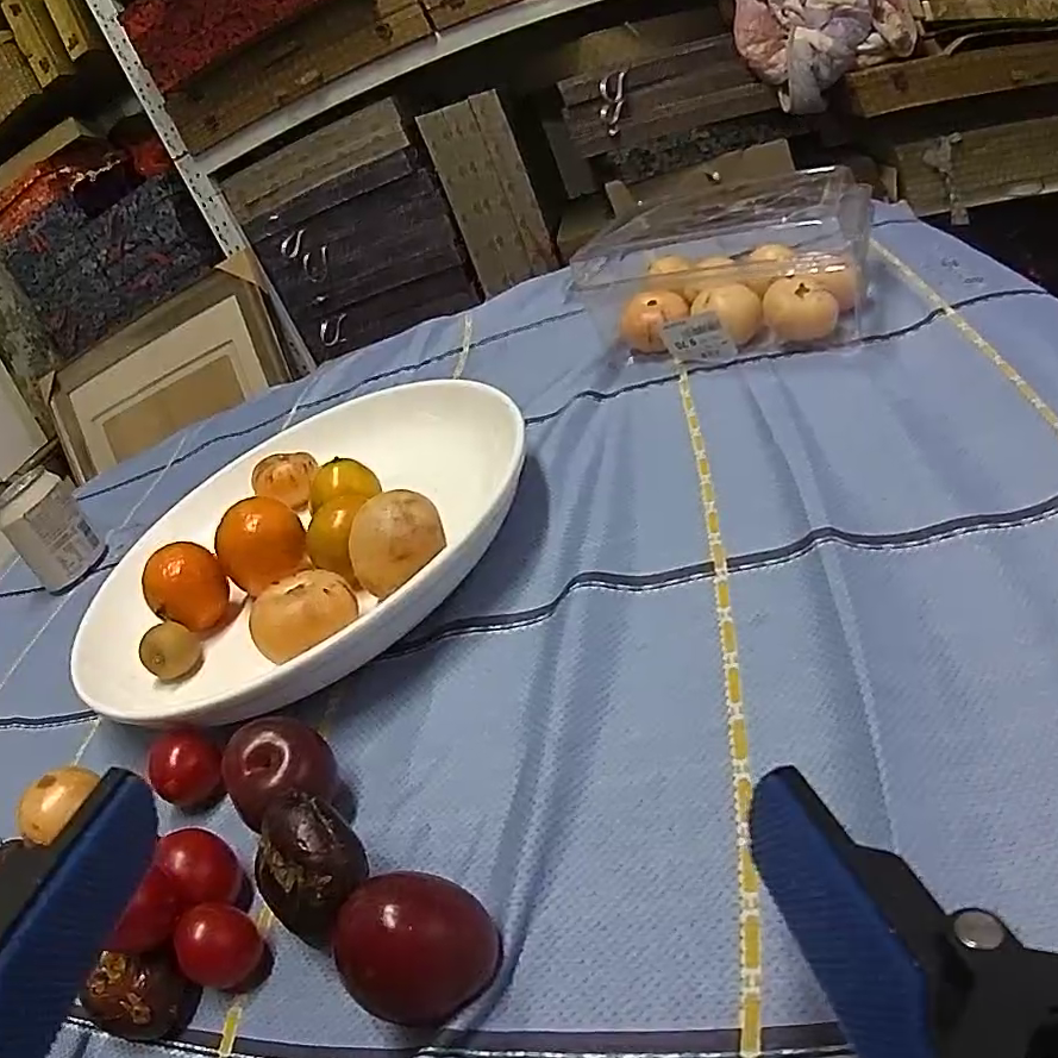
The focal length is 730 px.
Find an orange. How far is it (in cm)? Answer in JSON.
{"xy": [187, 587], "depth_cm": 34.0}
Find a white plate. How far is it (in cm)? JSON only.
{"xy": [451, 442], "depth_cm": 38.9}
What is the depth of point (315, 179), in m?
1.25
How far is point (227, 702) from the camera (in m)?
0.25
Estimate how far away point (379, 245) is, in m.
1.32
